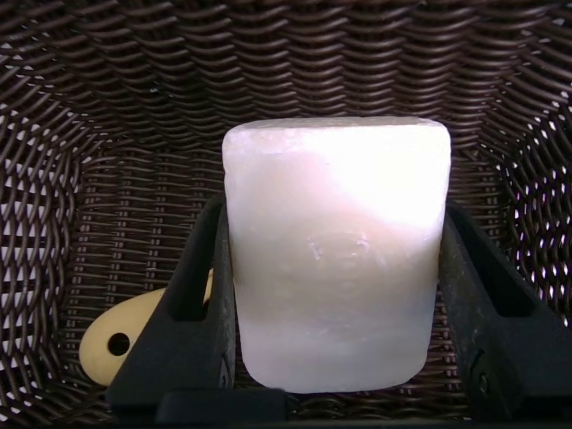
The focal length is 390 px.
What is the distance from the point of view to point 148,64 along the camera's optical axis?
16.1 centimetres

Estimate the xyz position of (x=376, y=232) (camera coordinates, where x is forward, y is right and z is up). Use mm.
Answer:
(140, 33, -7)

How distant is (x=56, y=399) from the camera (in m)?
0.181

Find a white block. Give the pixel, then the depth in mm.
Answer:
(336, 256), 143 mm

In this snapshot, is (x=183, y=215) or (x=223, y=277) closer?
(x=223, y=277)

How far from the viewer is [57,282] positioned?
0.683 feet

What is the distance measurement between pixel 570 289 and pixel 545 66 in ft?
0.286

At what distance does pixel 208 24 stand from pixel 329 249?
92mm

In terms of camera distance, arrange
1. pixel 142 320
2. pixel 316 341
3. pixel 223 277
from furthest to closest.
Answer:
1. pixel 142 320
2. pixel 316 341
3. pixel 223 277

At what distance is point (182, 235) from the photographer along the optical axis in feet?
0.684

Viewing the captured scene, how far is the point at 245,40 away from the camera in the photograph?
0.468 feet

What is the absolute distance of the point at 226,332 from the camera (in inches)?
4.58

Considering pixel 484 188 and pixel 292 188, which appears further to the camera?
pixel 484 188

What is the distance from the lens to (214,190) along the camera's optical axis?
21.2 cm

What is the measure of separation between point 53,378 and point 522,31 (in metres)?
0.253

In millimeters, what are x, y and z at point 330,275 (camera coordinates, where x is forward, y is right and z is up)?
(145, 17, -23)

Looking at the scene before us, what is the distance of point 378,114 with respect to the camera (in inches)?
7.04

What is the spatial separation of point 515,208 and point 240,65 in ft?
0.468
